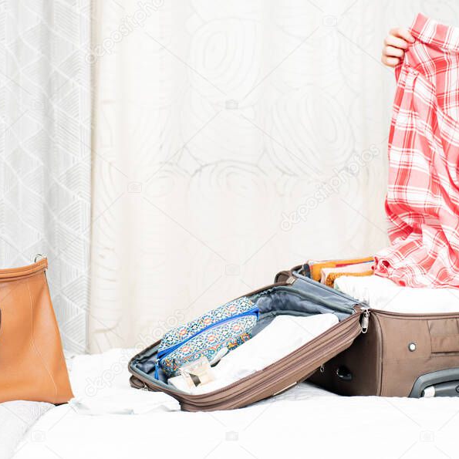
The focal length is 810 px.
Input: The patterned pouch at 207,335 and the plaid fabric at 445,175: distance?
Output: 0.72 metres
Input: What is the depth value of the open suitcase at 375,350?
Output: 1.72 metres
Input: Depth ordering question: the yellow fabric item at 332,264 in front of the folded white clothing at 447,299 relative to the camera?
Output: no
Input: What's the distance from my viewpoint to the plaid fabric at 445,175?
Output: 2.02 metres
Input: depth from camera for the spot at pixel 237,386
Output: 1.63 metres
Input: How much greater is the camera distance to the spot at pixel 79,242 than to the spot at pixel 305,361?
Output: 1.25 metres
Input: What's the depth to the patterned pouch at 207,335?
Output: 1.82 metres
Input: If I'm looking through this camera, how far away is the spot at pixel 388,355?
Output: 1.71 metres
